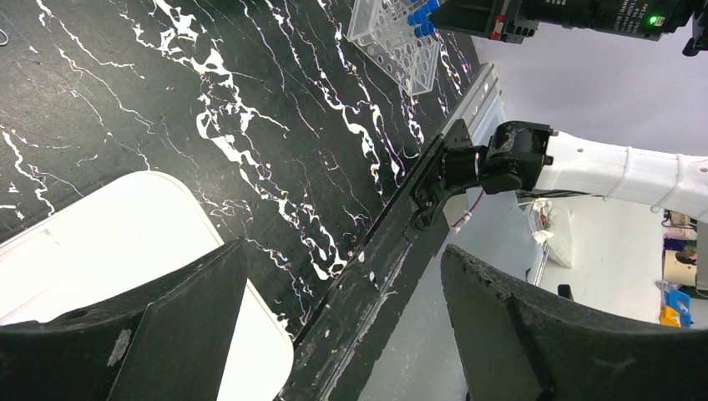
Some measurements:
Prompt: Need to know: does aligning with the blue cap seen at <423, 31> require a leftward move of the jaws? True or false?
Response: false

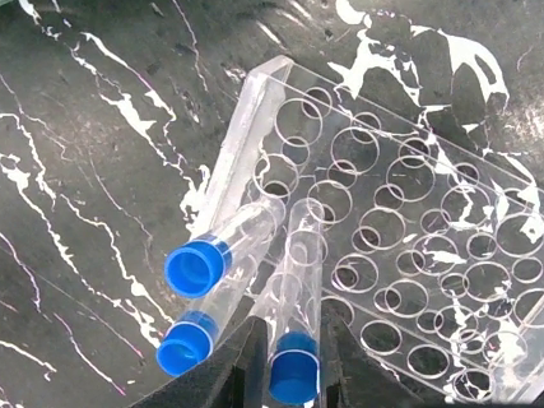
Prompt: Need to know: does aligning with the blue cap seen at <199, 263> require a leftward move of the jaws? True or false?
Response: true

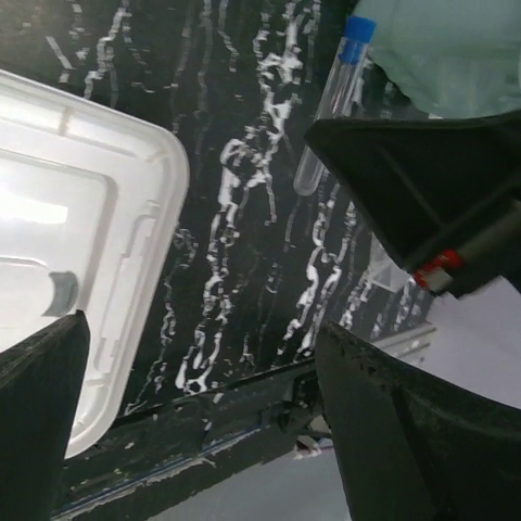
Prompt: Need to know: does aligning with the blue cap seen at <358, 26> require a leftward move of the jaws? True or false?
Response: false

